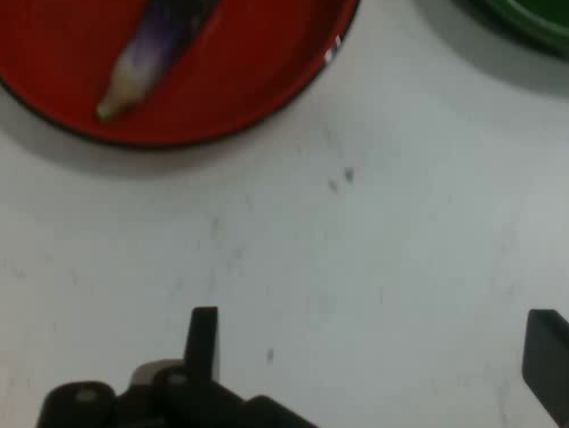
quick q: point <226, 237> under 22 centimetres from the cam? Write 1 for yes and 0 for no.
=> 0
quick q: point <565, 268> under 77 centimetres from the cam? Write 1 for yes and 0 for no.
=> 1
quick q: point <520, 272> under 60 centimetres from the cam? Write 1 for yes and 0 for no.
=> 1
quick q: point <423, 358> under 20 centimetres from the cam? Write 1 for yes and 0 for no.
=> 0
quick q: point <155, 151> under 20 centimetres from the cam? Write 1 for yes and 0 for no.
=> 0
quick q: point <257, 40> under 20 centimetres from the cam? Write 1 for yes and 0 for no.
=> 0
